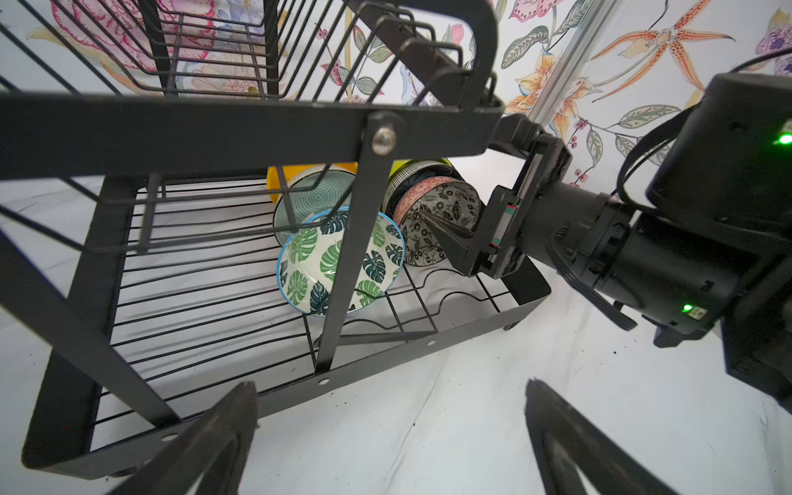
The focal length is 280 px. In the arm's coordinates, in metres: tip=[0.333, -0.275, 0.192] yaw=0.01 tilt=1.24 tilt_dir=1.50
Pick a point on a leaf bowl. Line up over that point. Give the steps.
Leaf bowl: pixel (312, 248)
Spot straight below the gripper: (337, 476)
Gap right in the image ≈ -0.052 m
Gap up in the image ≈ 0.168 m
Image right, in the arm's axes = (cos(yaw), sin(yaw)) = (cos(0.01), sin(0.01)) = (1.000, 0.010)
Image up, in the arm's axes = (-sin(yaw), cos(yaw)) = (-0.010, 1.000)
Move = gap right × image right + gap up × image up = -0.052 × (1.000, 0.010) + 0.168 × (-0.010, 1.000) = (-0.054, 0.167) m
Goal = tip + move = (0.333, -0.275) + (-0.054, 0.167) = (0.279, -0.108) m
Distance to move = √((-0.054)² + 0.167²) = 0.176 m
Lined up before the move (within 0.02 m)? 0.176 ≥ 0.02, so no
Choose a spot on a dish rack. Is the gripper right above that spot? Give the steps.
Dish rack: pixel (152, 334)
Spot straight below the gripper: (337, 476)
Gap right in the image ≈ -0.178 m
Gap up in the image ≈ 0.092 m
Image right, in the arm's axes = (cos(yaw), sin(yaw)) = (cos(0.01), sin(0.01)) = (1.000, 0.010)
Image up, in the arm's axes = (-sin(yaw), cos(yaw)) = (-0.010, 1.000)
Move = gap right × image right + gap up × image up = -0.178 × (1.000, 0.010) + 0.092 × (-0.010, 1.000) = (-0.179, 0.090) m
Goal = tip + move = (0.333, -0.275) + (-0.179, 0.090) = (0.154, -0.185) m
Distance to move = √((-0.179)² + 0.090²) = 0.200 m
Lined up (within 0.02 m)? 0.200 ≥ 0.02, so no
